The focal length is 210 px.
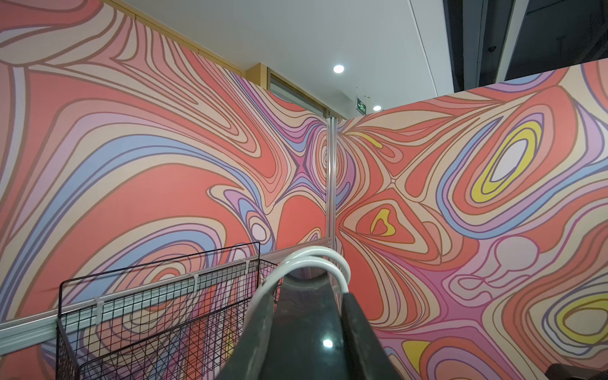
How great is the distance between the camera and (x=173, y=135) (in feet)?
1.537

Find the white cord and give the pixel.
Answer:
(312,258)

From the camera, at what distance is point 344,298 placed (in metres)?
0.087

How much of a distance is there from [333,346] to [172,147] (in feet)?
1.689

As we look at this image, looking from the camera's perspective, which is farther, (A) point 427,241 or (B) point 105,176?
(A) point 427,241

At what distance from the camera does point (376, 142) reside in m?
0.826

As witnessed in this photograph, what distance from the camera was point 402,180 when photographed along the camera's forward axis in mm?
760

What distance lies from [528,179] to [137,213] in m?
0.944

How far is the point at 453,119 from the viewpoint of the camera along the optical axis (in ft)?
2.198

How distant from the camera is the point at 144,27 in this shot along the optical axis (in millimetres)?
432

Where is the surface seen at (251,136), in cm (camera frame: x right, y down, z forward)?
(-16.1, -14.2, 64.2)

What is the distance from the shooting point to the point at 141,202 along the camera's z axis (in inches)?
16.45

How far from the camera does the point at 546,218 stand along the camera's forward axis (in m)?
0.550

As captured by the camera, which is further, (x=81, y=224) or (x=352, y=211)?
(x=352, y=211)

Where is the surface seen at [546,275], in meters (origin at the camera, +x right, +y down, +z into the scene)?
(0.622, 0.213, 0.547)

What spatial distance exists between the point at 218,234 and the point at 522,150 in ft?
2.770

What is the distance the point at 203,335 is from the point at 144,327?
0.139 m

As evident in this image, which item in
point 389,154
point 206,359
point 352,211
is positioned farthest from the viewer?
point 352,211
